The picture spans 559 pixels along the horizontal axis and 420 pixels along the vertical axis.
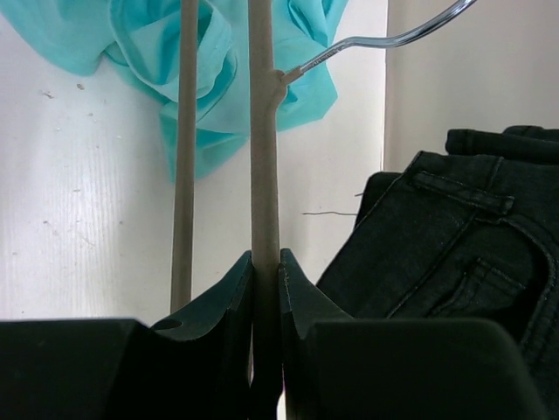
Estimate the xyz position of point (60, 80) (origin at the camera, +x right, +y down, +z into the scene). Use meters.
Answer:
(-0.193, -0.115, 0.298)

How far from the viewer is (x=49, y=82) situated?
292 millimetres

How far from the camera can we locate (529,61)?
49.4 cm

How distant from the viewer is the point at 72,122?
1.005 feet

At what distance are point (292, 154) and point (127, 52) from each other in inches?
10.36

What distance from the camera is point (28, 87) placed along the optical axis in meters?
0.283

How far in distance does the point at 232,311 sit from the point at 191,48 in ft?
0.503

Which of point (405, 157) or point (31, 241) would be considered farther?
point (405, 157)

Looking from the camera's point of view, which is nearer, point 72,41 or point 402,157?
point 72,41

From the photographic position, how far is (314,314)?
79 millimetres

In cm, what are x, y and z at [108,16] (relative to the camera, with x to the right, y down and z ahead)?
(-13.8, -15.7, 27.3)

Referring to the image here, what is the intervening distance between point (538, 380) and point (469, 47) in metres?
0.554

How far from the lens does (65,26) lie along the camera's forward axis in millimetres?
270

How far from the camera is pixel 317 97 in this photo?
1.578 feet

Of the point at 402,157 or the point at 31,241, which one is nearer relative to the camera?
the point at 31,241

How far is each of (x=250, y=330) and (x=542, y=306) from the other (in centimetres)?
14.1

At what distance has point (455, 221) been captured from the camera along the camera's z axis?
0.192 meters

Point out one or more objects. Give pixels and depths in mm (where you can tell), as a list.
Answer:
- bar [265,175]: 126 mm
- wire hook [384,40]
- black garment [454,227]: 190 mm
